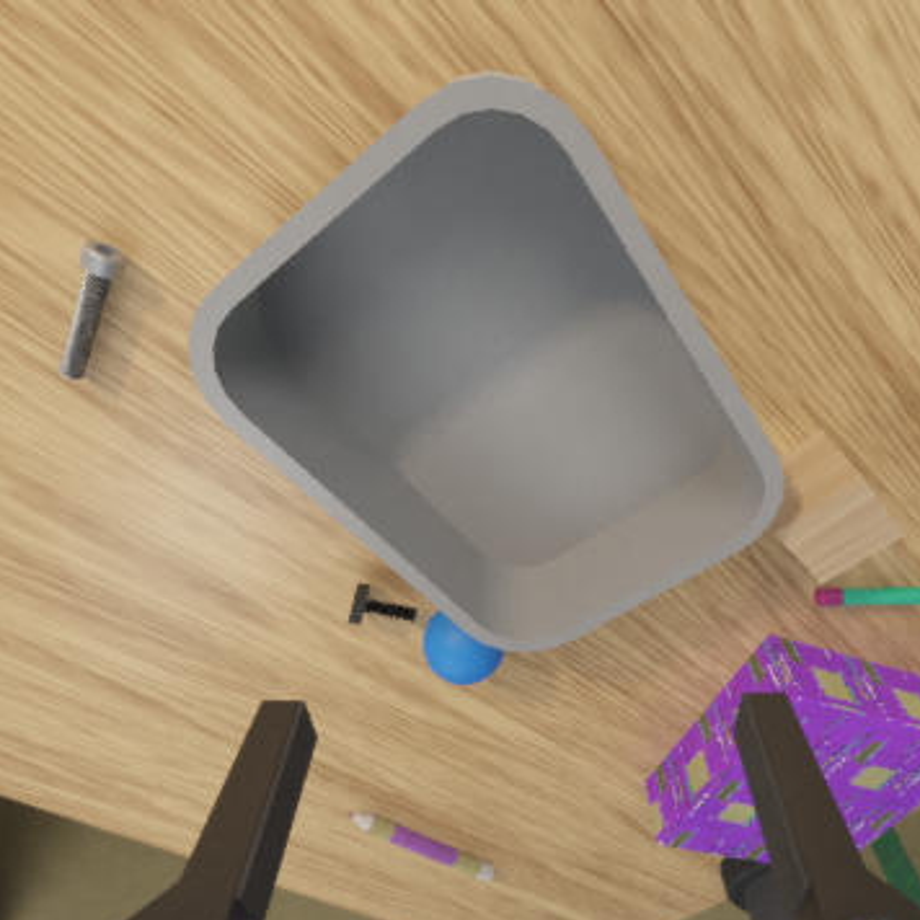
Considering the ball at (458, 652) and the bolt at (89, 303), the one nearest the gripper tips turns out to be the ball.
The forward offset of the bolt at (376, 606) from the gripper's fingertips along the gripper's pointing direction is 14 cm.
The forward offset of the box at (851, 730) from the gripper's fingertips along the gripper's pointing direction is 12 cm.
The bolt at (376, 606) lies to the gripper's left.
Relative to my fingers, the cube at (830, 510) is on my right.
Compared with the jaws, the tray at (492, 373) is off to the left.
